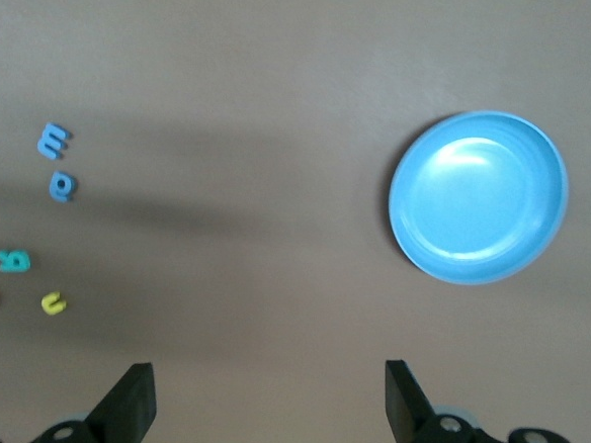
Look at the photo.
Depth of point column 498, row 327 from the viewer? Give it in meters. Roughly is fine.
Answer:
0.50 meters, roughly.
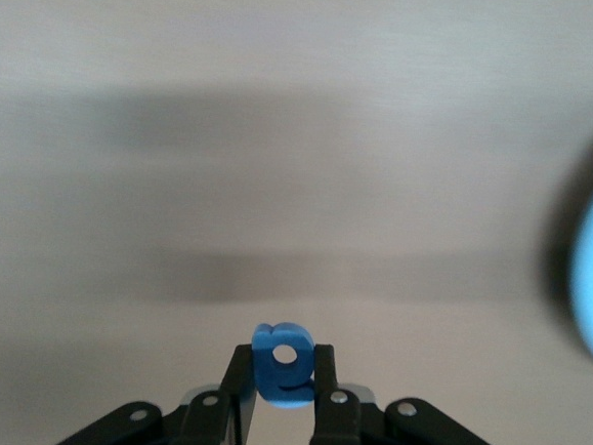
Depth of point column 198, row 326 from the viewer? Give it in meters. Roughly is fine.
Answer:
0.26 meters, roughly.
